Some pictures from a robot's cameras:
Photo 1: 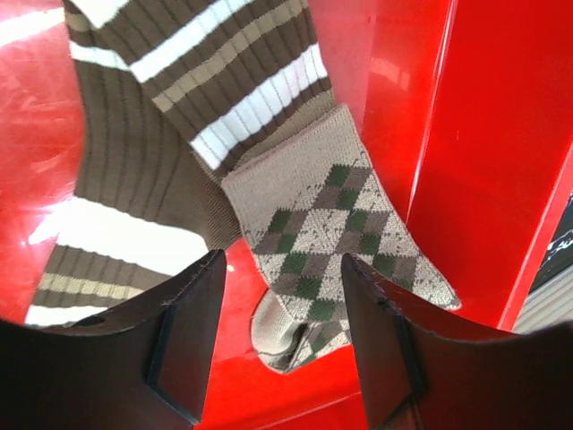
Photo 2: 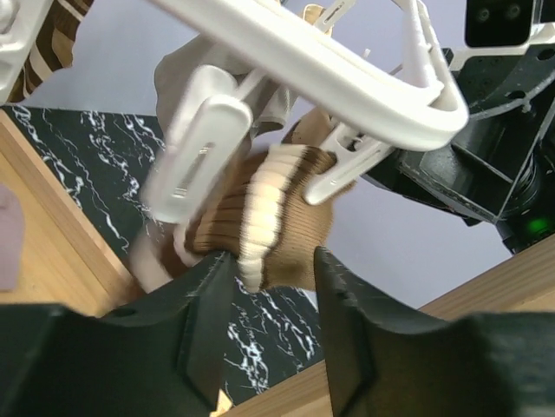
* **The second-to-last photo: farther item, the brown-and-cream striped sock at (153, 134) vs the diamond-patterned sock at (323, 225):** The diamond-patterned sock.
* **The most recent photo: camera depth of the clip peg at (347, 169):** 15.6 centimetres.
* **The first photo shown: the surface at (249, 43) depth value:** 13.6 centimetres.
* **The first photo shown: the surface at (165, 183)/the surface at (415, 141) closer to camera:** The surface at (165, 183).
